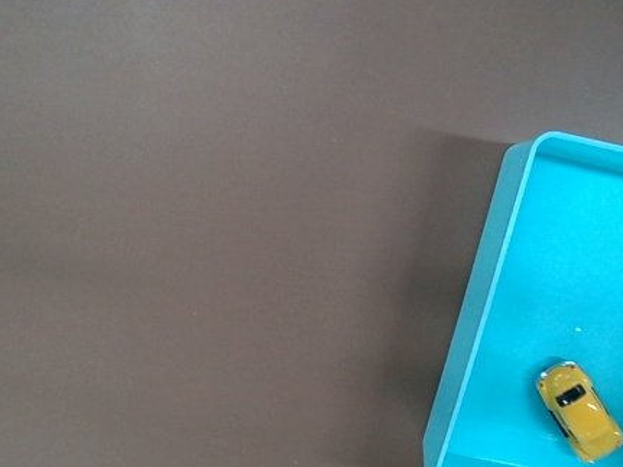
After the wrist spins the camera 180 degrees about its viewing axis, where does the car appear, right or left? left
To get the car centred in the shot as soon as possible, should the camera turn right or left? right
